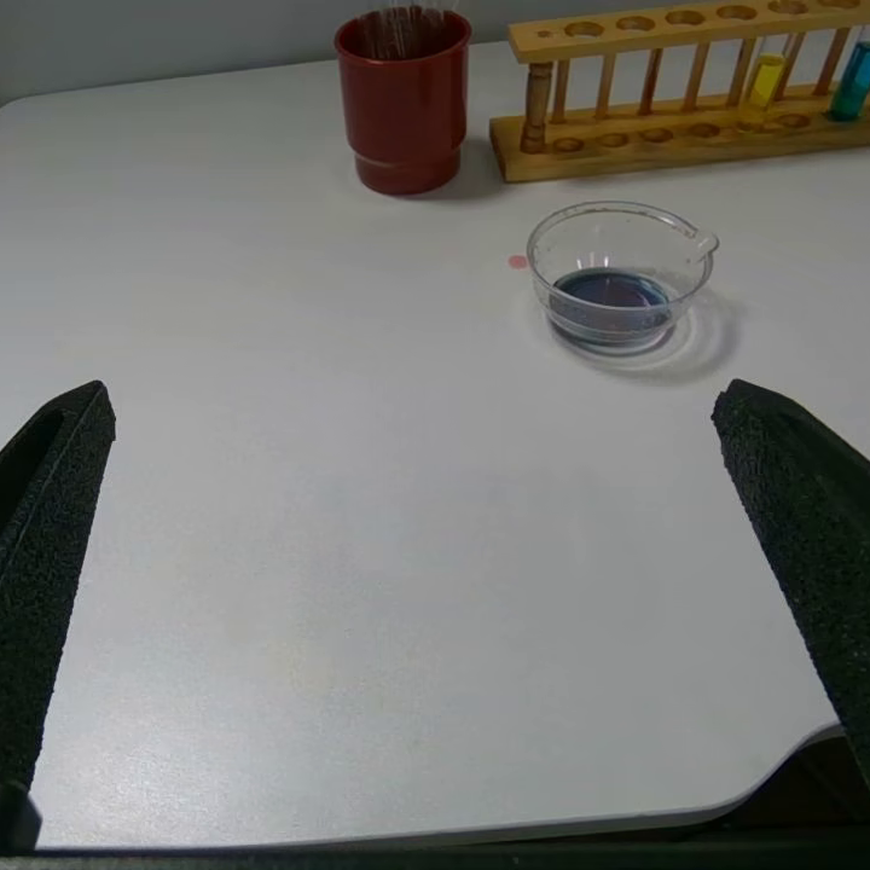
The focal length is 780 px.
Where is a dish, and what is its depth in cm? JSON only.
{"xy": [615, 208], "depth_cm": 41.2}
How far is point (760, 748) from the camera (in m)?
0.260
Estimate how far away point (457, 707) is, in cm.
27.9
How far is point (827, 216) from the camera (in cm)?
44.1
